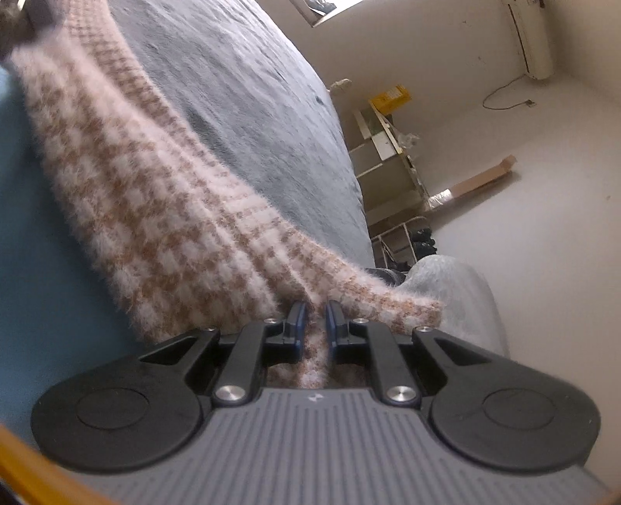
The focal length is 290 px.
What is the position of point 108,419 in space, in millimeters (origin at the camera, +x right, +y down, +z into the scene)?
(-45, 34, 44)

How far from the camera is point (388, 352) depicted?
8.0cm

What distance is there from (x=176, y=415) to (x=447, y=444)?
2.22 inches

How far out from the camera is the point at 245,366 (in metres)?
0.071

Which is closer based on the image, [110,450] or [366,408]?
[110,450]

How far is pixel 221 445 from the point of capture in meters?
0.046

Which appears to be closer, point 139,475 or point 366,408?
point 139,475

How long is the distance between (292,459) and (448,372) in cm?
4.5

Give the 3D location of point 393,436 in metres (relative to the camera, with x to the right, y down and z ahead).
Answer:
(0.015, 0.034, 0.049)

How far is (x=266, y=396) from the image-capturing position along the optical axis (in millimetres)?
62

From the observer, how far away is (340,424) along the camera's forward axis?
0.053 meters

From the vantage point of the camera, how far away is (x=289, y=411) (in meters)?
0.057

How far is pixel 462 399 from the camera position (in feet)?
0.182

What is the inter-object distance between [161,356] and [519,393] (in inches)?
3.92

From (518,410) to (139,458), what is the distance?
0.080 meters

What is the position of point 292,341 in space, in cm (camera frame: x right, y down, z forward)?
(-0.9, 2.6, 9.7)

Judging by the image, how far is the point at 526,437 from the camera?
0.040m

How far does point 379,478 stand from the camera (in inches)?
1.54

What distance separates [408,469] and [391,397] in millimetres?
21

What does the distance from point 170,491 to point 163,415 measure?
0.021 meters
